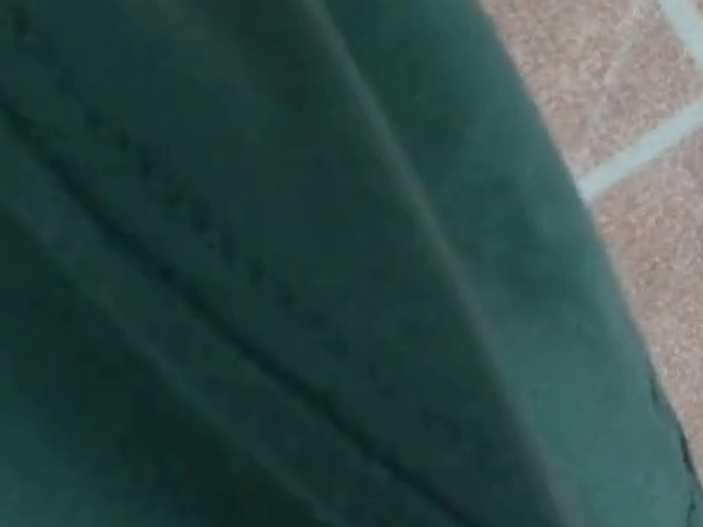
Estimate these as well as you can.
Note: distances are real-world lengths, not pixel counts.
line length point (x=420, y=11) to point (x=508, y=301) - 0.032 meters
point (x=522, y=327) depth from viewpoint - 0.170 meters
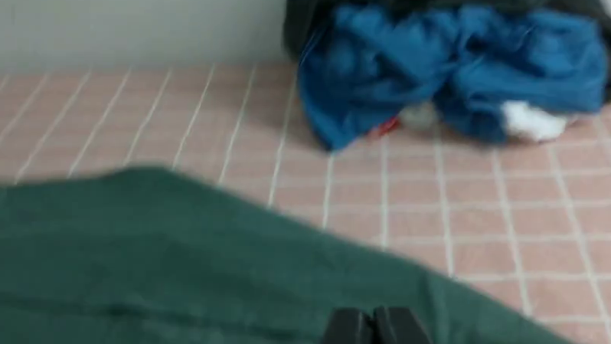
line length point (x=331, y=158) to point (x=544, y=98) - 0.194 meters
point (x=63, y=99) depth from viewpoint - 0.784 meters
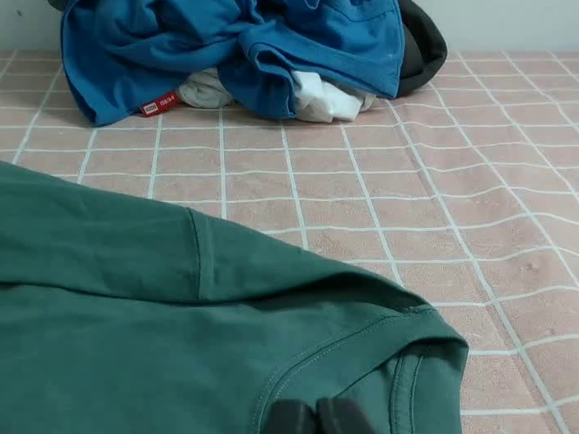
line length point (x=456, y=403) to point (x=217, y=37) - 0.358 meters
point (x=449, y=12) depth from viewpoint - 0.762 meters
